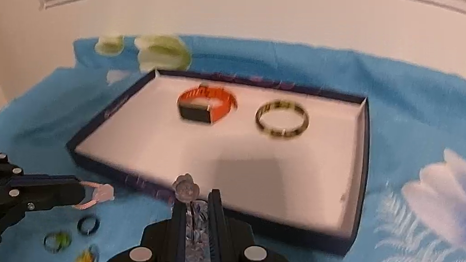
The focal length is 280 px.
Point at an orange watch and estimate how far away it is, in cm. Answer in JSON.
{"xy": [219, 107], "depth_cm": 32.1}
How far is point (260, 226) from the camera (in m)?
0.197
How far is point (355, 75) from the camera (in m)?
0.331
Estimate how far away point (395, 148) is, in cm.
24.2
